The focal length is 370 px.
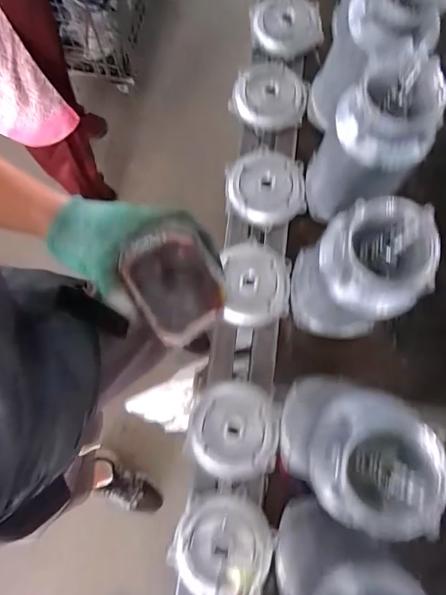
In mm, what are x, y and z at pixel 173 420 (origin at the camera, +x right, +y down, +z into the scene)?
(-153, 380, 1141)

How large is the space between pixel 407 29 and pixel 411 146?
0.153 metres

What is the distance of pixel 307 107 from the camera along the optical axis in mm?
628

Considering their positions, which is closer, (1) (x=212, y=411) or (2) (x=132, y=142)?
(1) (x=212, y=411)

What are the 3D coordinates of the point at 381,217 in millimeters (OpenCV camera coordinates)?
(155, -79, 361)

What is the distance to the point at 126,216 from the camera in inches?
12.96

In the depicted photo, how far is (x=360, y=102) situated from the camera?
416 mm

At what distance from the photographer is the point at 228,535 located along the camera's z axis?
47.6 cm

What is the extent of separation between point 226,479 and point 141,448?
2.856ft

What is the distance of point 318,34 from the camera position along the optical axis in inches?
26.09

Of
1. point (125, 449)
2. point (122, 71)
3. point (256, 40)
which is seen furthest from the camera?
point (122, 71)

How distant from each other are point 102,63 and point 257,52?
103.3cm

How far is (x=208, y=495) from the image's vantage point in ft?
1.651

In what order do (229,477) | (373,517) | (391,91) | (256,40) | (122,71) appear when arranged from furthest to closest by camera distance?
(122,71) → (256,40) → (229,477) → (391,91) → (373,517)

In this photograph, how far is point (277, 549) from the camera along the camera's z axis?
488mm

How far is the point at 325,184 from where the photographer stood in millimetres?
526

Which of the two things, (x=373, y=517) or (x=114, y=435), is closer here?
(x=373, y=517)

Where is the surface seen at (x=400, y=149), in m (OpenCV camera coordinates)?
(0.201, -0.167, 0.417)

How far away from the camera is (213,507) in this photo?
1.622 ft

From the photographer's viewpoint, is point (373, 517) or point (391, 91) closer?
point (373, 517)

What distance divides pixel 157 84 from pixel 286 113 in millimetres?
1236

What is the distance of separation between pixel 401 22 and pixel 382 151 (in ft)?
0.515

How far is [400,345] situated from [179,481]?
37.69 inches
